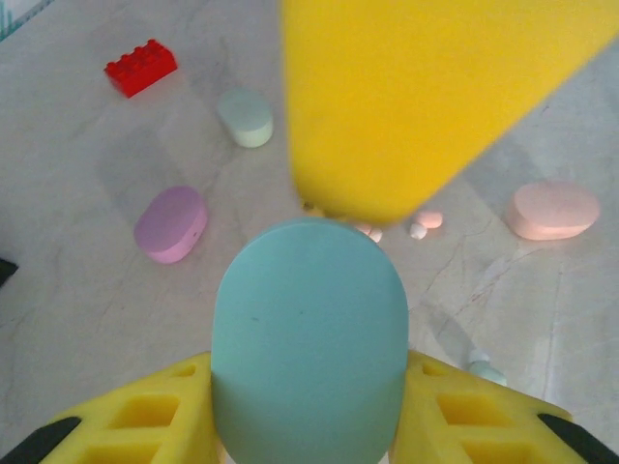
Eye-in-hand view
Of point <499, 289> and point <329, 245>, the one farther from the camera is point <499, 289>.
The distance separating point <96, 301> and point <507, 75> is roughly 0.30 m.
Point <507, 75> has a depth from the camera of 0.03 m.
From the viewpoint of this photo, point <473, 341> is 0.25 m away.
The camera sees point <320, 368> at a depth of 0.07 m.
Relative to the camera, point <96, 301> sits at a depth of 0.27 m.
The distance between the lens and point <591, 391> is 0.23 m.
